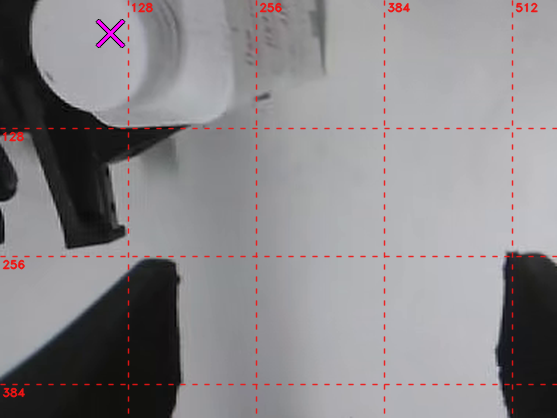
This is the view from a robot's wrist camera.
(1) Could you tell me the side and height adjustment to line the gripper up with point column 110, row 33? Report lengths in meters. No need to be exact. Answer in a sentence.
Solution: The horizontal and vertical correction to target point column 110, row 33 is 0.06 meters left and 0.02 meters up.
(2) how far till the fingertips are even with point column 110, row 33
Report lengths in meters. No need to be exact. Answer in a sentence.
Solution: Measured along the approach axis, the fingertips are short of point column 110, row 33 by 0.10 meters.
